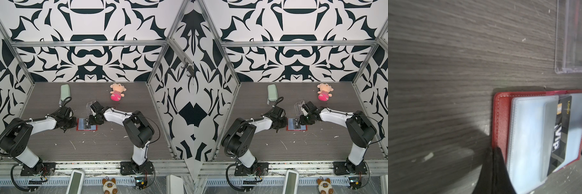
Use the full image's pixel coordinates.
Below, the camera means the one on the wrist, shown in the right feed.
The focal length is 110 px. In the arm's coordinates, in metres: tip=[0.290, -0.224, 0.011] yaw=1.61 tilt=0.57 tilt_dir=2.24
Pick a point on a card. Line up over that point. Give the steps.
Card: at (562, 128)
Where the gripper would land: (488, 153)
Error right in the image ≈ 0.093 m
Error up in the image ≈ 0.006 m
Image right, in the arm's axes = (cos(yaw), sin(yaw)) = (cos(1.61), sin(1.61)) = (-0.039, 0.999)
Image up, in the arm's axes = (-sin(yaw), cos(yaw)) = (-0.999, -0.039)
Move = error right · image right + error up · image up = 0.093 · (-0.039, 0.999) + 0.006 · (-0.999, -0.039) = (-0.010, 0.093) m
Goal = tip + move = (0.290, -0.224) + (-0.010, 0.093) = (0.280, -0.131) m
Length of the move = √((-0.010)² + 0.093²) = 0.094 m
Lined up already (within 0.02 m)? 0.094 ≥ 0.02, so no
